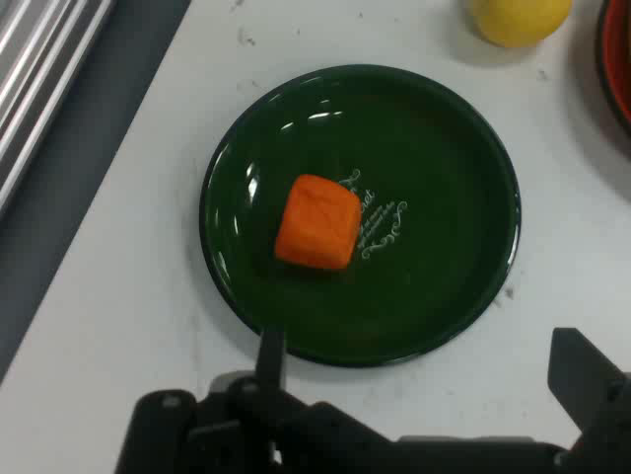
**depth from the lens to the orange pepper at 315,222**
15.2 in or so.

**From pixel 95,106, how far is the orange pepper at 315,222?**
About 9.2 in apart.

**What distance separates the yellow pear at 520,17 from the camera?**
Its depth is about 16.9 in.

